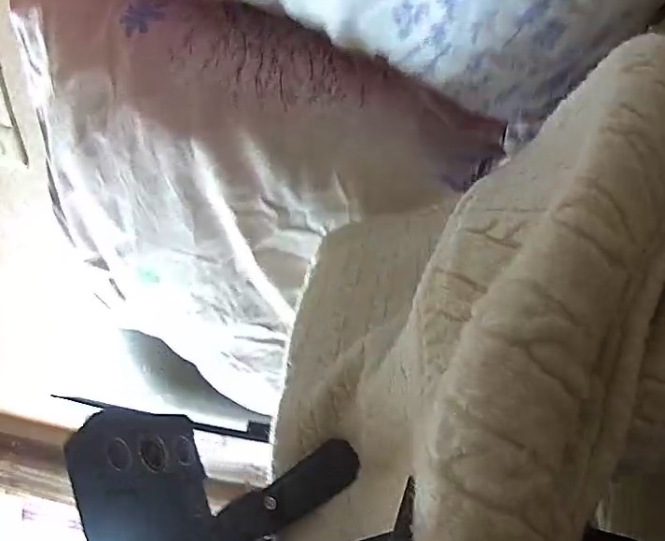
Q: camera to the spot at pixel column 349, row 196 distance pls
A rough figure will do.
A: 12 in
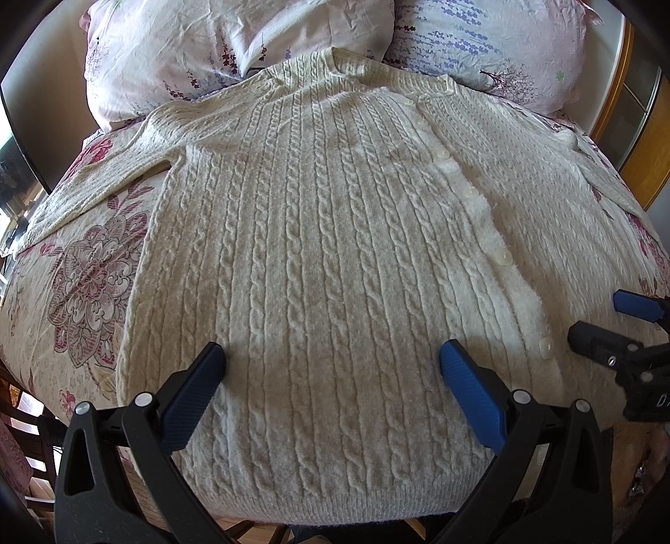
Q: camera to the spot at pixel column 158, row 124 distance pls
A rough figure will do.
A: 8 in
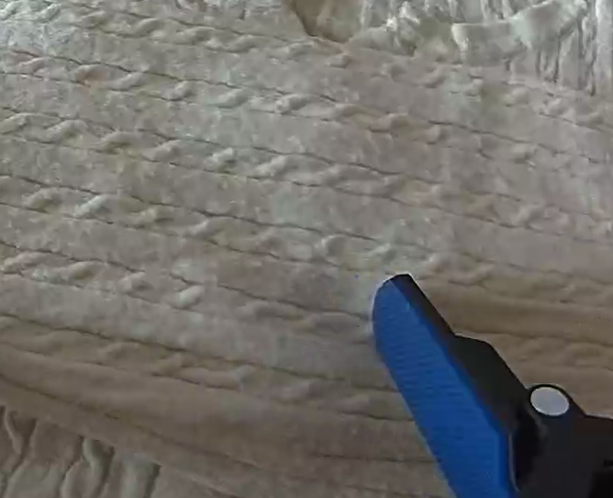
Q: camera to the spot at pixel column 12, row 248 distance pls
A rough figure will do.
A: 5 in
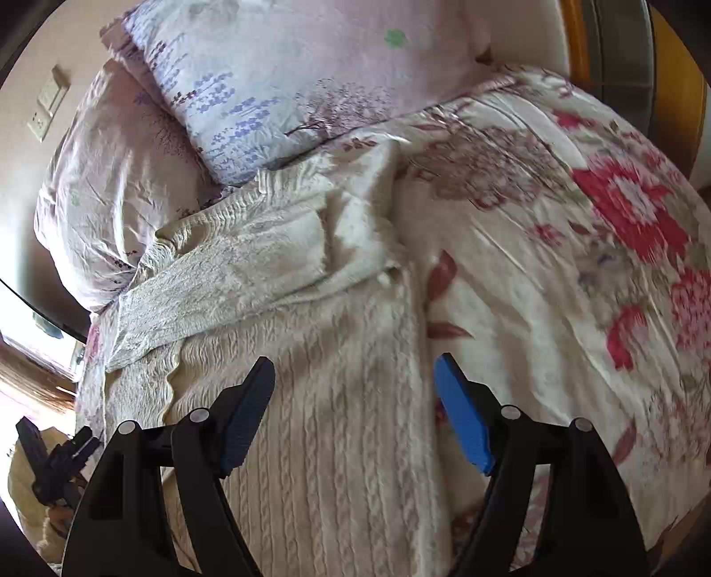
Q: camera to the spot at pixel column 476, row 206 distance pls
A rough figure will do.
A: 7 in
